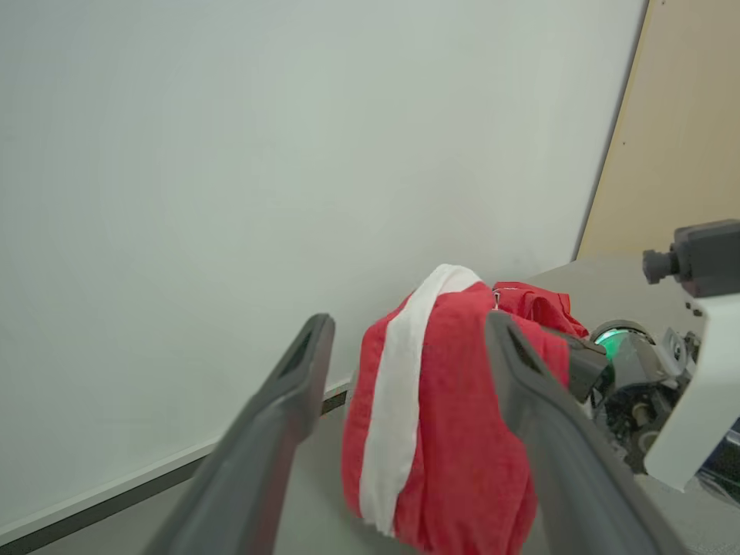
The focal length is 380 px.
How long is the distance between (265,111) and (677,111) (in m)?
1.32

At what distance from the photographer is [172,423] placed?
674 millimetres

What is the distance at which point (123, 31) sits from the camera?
0.47m

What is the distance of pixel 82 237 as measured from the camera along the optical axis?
1.680 ft

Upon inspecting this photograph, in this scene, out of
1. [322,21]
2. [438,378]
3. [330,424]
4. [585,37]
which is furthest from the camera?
[585,37]

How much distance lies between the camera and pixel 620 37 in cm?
124.4

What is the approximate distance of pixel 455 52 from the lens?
0.81 meters

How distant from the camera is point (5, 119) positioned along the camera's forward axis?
431 millimetres

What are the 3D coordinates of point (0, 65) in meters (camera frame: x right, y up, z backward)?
(-0.396, 0.228, -0.415)

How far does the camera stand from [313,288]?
780 millimetres

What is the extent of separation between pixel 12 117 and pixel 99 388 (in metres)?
0.38

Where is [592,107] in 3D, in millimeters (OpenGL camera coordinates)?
(784, 602, -1275)

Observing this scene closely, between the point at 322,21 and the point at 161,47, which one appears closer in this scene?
the point at 161,47

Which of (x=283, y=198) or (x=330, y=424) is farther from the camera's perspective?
(x=330, y=424)

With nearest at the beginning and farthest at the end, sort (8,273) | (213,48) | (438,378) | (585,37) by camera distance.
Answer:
(438,378) < (8,273) < (213,48) < (585,37)

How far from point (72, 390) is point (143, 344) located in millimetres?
110

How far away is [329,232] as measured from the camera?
2.498 ft

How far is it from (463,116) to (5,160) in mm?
817

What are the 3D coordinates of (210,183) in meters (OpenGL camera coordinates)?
(-0.240, 0.142, -0.594)

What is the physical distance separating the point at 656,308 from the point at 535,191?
2.055 feet

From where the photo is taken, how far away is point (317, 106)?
66.4cm

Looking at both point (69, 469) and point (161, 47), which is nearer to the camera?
point (161, 47)

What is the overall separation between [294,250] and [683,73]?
135.3cm
